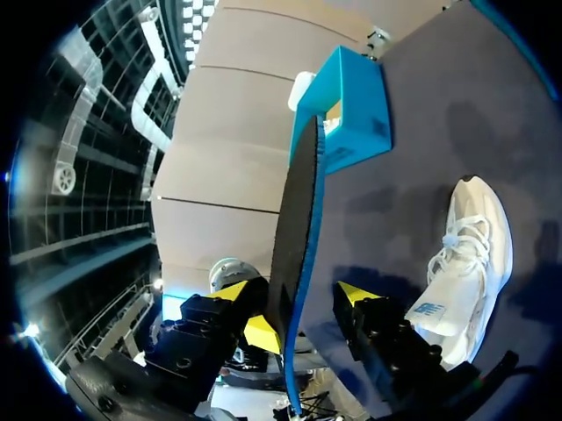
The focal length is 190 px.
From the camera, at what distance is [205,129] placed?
1.518 m

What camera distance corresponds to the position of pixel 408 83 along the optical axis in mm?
285

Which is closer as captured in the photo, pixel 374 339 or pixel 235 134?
pixel 374 339

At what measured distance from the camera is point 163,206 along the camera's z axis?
1.361 m

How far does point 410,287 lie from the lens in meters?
0.273

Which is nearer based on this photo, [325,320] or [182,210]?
[325,320]

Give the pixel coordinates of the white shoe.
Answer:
[462,255]

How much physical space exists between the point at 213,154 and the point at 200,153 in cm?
13.2

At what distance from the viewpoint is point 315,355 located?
1.315m

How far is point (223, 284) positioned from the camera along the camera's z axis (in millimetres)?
256

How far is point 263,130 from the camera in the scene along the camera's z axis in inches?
66.62

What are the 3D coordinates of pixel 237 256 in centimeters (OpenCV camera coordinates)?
(-56.3, 41.2, 177.3)

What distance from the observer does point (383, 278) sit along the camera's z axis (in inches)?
13.62

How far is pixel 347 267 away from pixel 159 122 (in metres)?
6.819

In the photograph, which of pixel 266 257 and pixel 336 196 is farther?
pixel 266 257

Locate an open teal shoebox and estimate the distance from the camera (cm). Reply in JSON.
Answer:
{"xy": [352, 105], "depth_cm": 32.3}

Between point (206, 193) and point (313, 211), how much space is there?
1.609 meters

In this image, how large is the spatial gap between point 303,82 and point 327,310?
1735 millimetres

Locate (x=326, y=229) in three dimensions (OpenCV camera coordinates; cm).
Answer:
(11.2, 4.7, 62.6)

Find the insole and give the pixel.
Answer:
[299, 211]
